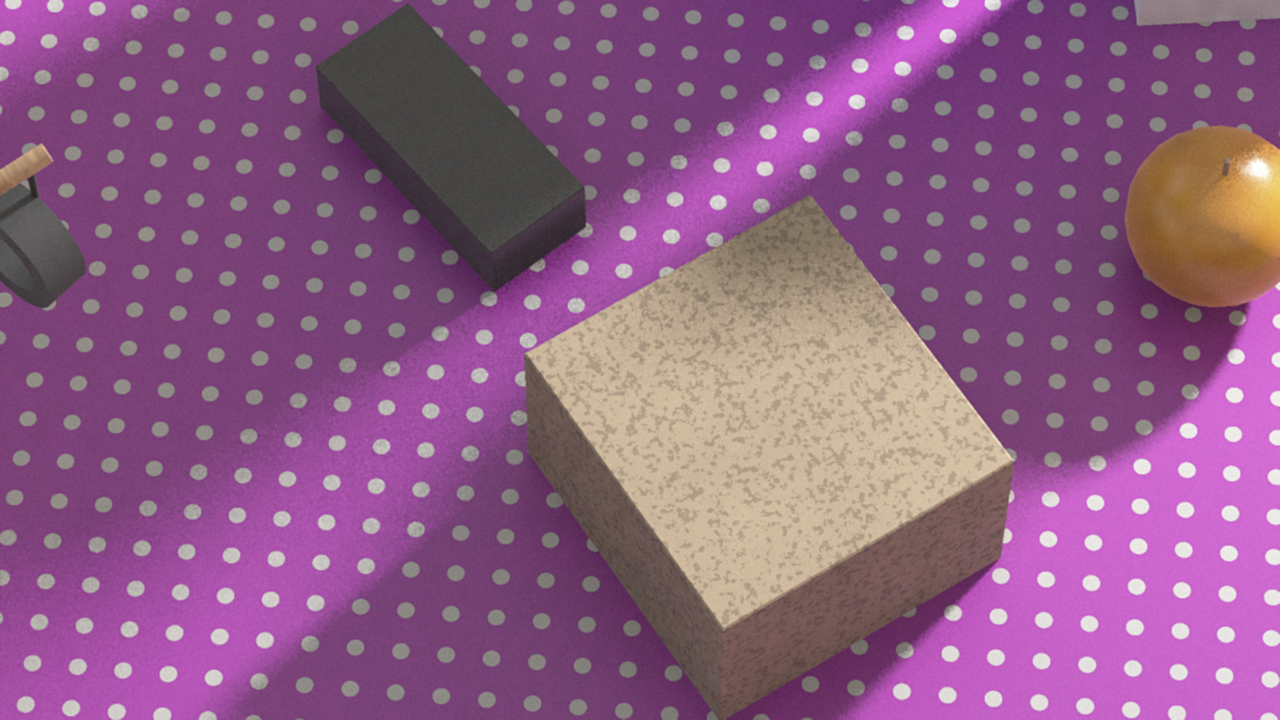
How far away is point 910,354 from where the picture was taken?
6.404 ft

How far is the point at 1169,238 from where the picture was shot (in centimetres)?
201.2

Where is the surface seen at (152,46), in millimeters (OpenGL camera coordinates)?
(-209, 135, -2122)

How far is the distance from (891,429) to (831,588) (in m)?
0.07

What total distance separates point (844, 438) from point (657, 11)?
0.909 ft

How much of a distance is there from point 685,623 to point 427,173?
23.9 cm

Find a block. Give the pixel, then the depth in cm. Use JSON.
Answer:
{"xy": [451, 147], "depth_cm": 205.9}

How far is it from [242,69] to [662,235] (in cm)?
19.8

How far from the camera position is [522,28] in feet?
6.98

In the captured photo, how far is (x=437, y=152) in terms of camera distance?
6.751 feet

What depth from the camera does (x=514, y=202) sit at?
204.6 cm

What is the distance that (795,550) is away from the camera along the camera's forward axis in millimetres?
1910

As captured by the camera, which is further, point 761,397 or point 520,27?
point 520,27

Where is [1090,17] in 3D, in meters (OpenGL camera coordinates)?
(0.194, 0.147, -2.129)

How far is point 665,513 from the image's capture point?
6.293 ft

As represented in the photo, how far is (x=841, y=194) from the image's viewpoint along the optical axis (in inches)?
82.13
